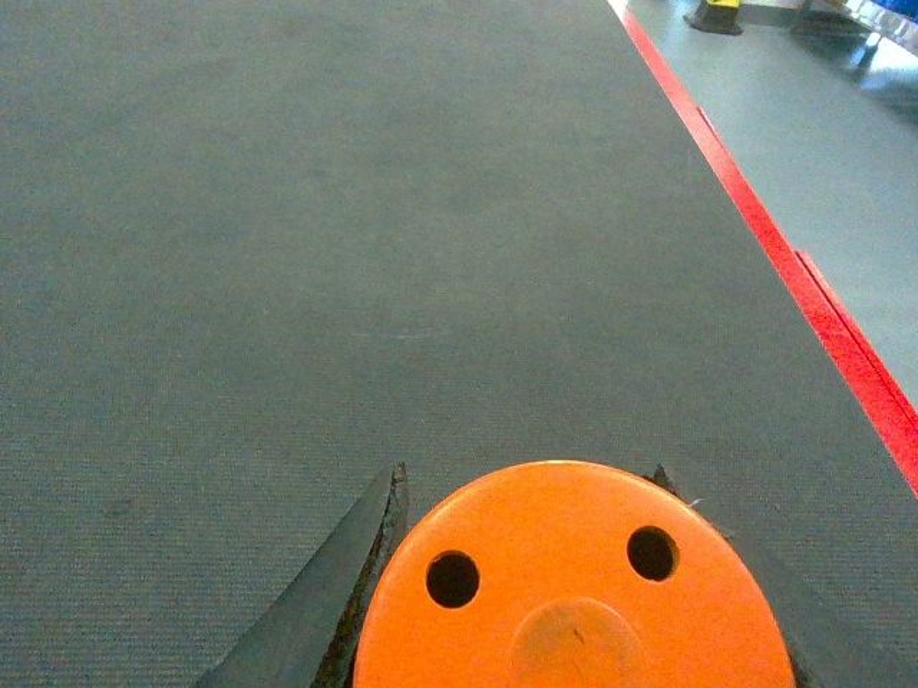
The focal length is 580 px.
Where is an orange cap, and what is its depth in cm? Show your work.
Pixel: (574, 588)
Edges: (383, 574), (750, 574)
Apparent span = 750 - 383 = 367 px
Physical span ≈ 4.4 cm
Distance = focal length · physical span / apparent span = 580 · 4.4 / 367 = 7.0 cm
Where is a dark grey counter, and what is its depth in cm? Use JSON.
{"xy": [359, 257], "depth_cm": 39.1}
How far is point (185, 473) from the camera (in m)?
0.266
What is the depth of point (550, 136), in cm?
55.6
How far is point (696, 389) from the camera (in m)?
0.336
